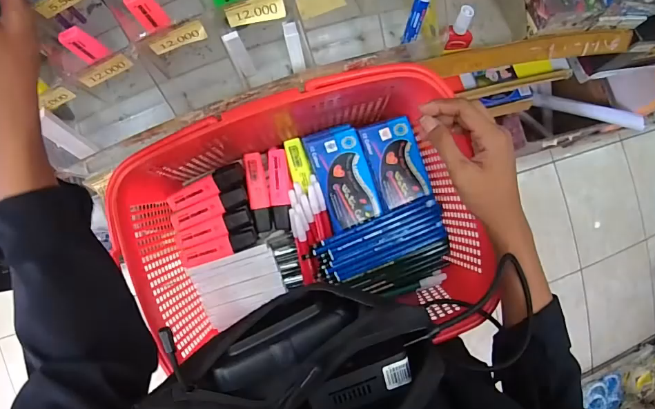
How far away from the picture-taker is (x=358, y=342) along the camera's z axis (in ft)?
0.849

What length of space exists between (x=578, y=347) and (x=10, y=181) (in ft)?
5.289

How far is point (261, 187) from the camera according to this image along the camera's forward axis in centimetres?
54.8

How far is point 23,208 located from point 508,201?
1.328ft

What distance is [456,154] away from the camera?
375mm

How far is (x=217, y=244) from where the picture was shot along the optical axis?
52.5cm

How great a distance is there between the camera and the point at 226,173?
52.2cm

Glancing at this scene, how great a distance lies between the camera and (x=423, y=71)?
1.432ft

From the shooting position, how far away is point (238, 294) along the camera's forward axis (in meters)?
0.549

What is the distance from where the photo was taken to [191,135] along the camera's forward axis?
0.419 meters

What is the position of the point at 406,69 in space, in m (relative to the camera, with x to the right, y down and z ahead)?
(0.089, -0.144, 0.436)

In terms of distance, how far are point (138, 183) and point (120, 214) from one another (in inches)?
2.05

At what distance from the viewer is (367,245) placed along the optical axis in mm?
537

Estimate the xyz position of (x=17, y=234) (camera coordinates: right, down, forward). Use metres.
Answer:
(-0.221, 0.015, 0.248)

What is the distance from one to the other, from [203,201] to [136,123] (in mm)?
130

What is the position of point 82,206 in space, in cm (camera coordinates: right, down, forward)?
(-20.1, -0.3, 31.1)

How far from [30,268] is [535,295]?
43.6 cm

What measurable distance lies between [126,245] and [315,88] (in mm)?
260

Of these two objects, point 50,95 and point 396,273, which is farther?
point 396,273
